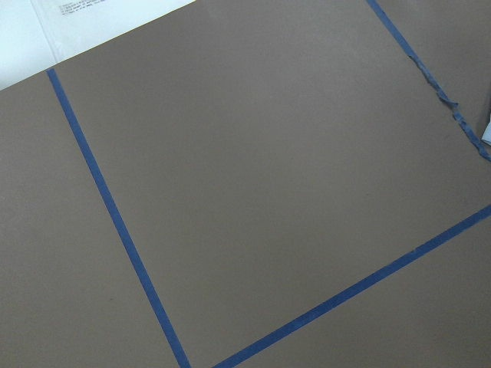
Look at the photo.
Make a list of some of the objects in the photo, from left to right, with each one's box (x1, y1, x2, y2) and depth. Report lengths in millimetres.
white object: [0, 0, 193, 90], 569 mm
white paper sheet: [0, 0, 56, 90], 562 mm
blue tape strip: [214, 205, 491, 368], 375 mm

